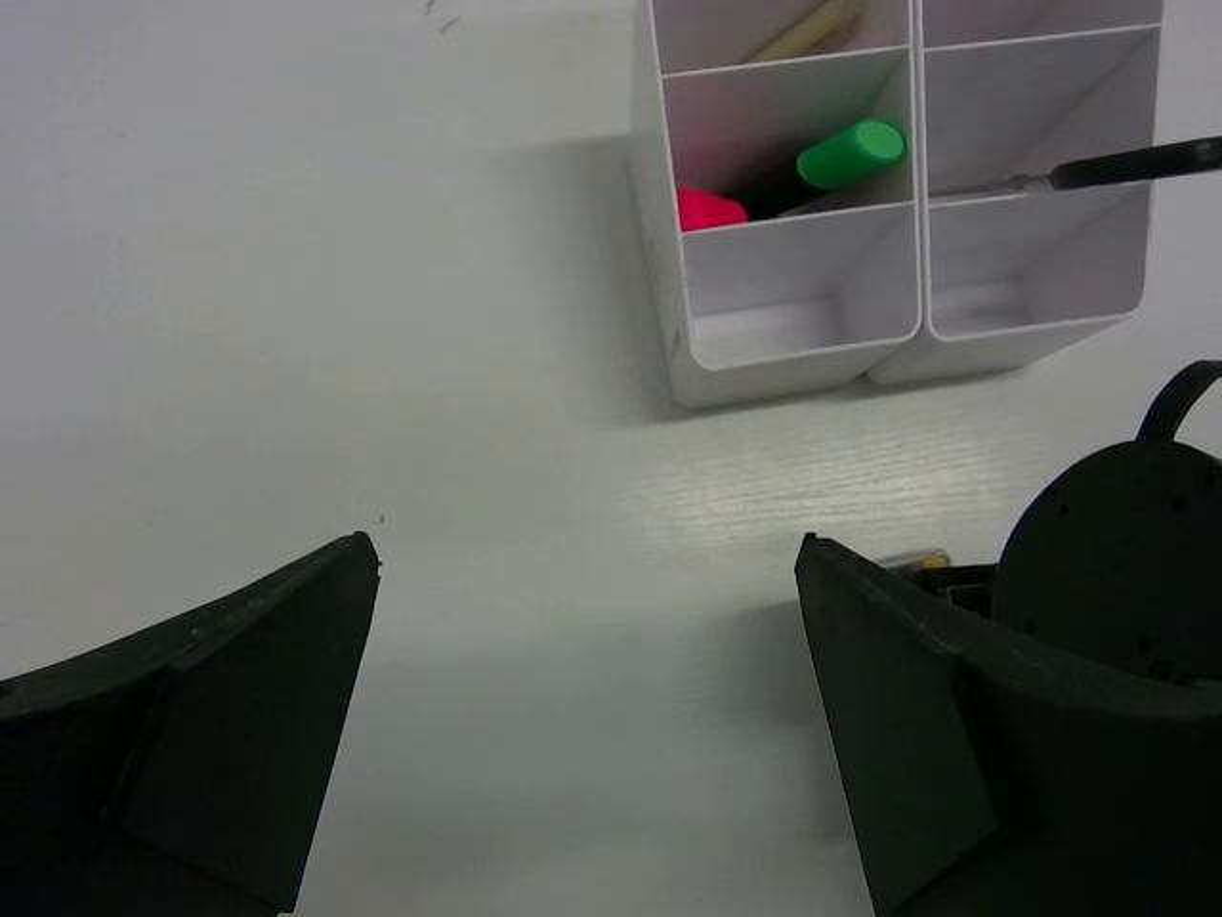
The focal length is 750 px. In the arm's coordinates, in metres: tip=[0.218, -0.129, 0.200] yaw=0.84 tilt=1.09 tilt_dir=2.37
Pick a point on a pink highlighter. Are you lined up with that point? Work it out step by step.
Pink highlighter: at (701, 211)
Where the gripper would land if it went straight down: (574, 596)
Gap right in the image ~ 0.050 m
Gap up in the image ~ 0.145 m
Image right, in the arm's axes = (cos(yaw), sin(yaw)) = (cos(0.84), sin(0.84)) = (0.667, 0.745)
Image up, in the arm's axes = (-sin(yaw), cos(yaw)) = (-0.745, 0.667)
Move = gap right * image right + gap up * image up = 0.050 * (0.667, 0.745) + 0.145 * (-0.745, 0.667) = (-0.075, 0.134) m
Target = tip + move = (0.218, -0.129) + (-0.075, 0.134) = (0.143, 0.005) m
Length of the move = sqrt((-0.075)**2 + 0.134**2) = 0.154 m
Lined up (within 0.02 m)? 0.154 >= 0.02, so no
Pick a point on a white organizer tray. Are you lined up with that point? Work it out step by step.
White organizer tray: at (905, 281)
Where the gripper would land if it went straight down: (574, 596)
Gap right in the image ~ 0.130 m
Gap up in the image ~ 0.117 m
Image right, in the arm's axes = (cos(yaw), sin(yaw)) = (cos(0.84), sin(0.84)) = (0.667, 0.745)
Image up, in the arm's axes = (-sin(yaw), cos(yaw)) = (-0.745, 0.667)
Move = gap right * image right + gap up * image up = 0.130 * (0.667, 0.745) + 0.117 * (-0.745, 0.667) = (0.000, 0.175) m
Target = tip + move = (0.218, -0.129) + (0.000, 0.175) = (0.218, 0.046) m
Length of the move = sqrt(0.000**2 + 0.175**2) = 0.175 m
Lined up (within 0.02 m)? 0.175 >= 0.02, so no
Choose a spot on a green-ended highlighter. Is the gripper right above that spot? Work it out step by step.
Green-ended highlighter: at (871, 148)
Where the gripper would land if it went straight down: (574, 596)
Gap right in the image ~ 0.107 m
Gap up in the image ~ 0.155 m
Image right, in the arm's axes = (cos(yaw), sin(yaw)) = (cos(0.84), sin(0.84)) = (0.667, 0.745)
Image up, in the arm's axes = (-sin(yaw), cos(yaw)) = (-0.745, 0.667)
Move = gap right * image right + gap up * image up = 0.107 * (0.667, 0.745) + 0.155 * (-0.745, 0.667) = (-0.044, 0.183) m
Target = tip + move = (0.218, -0.129) + (-0.044, 0.183) = (0.174, 0.054) m
Length of the move = sqrt((-0.044)**2 + 0.183**2) = 0.188 m
Lined up (within 0.02 m)? 0.188 >= 0.02, so no
